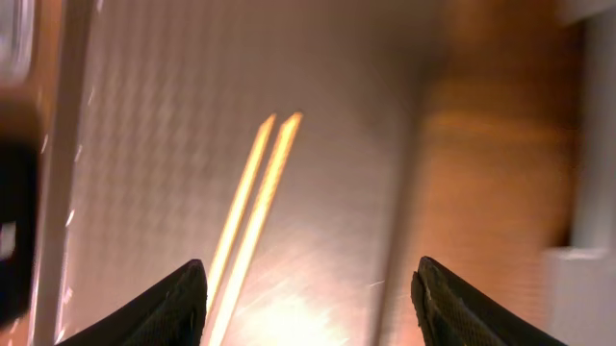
<question>Find the depth of the spot at (106, 169). No need to be exact.</question>
<answer>269 mm</answer>
<question>Would you say the spot at (71, 28) lies more than 670 mm from where the camera is? (yes/no)</question>
<answer>no</answer>
<question>camera to the spot at (191, 65) distance pls
No need to be exact.</question>
<answer>255 mm</answer>
<question>Give me the range from the camera to the spot at (154, 16). No need to be exact.</question>
<answer>259 mm</answer>
<question>What depth does the camera see the spot at (593, 208) at? No need to be exact.</question>
<answer>185 mm</answer>
<question>How far away does the spot at (472, 38) sit from the point where this was shot? No need to be exact.</question>
<answer>220 mm</answer>
<question>From where this photo was taken, how far away is the spot at (171, 108)? No need to be exact.</question>
<answer>258 mm</answer>
